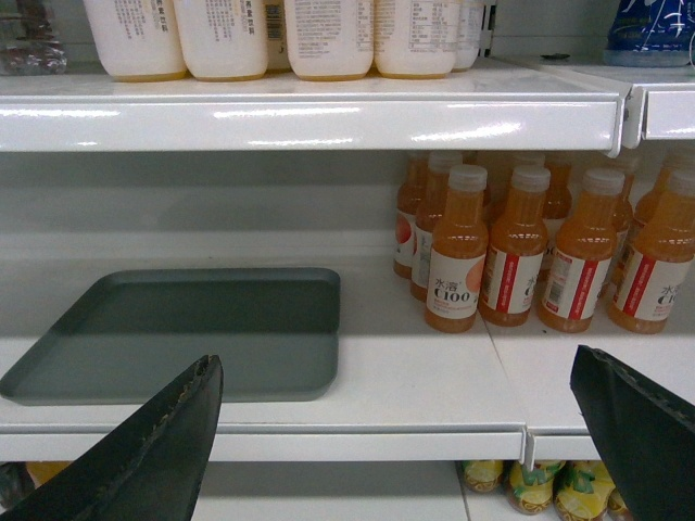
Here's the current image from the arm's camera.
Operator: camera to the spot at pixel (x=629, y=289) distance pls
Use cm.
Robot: 52.4 centimetres from the camera.
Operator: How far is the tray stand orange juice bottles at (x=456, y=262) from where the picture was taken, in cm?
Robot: 49.5 centimetres or so.
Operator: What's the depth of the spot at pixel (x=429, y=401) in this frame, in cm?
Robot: 43.9 centimetres.
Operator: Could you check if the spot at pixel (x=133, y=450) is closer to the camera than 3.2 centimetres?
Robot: no
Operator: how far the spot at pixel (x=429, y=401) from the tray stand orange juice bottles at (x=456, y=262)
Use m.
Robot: That's roughly 0.157 metres.
